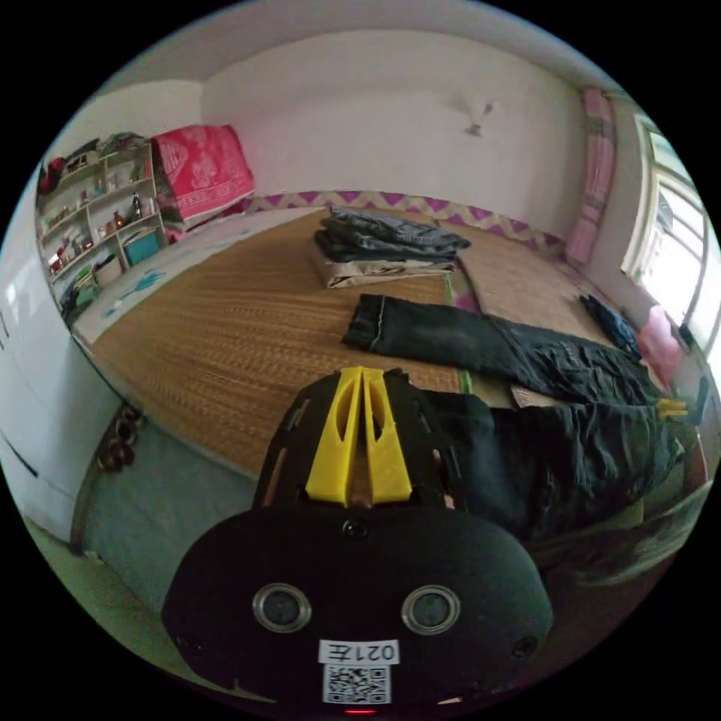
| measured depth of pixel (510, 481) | 22.4 centimetres |
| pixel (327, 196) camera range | 181.8 centimetres |
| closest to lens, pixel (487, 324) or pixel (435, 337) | pixel (435, 337) |
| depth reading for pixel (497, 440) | 26.4 centimetres |
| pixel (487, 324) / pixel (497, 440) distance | 30.7 centimetres |
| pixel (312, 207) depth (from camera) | 186.4 centimetres |
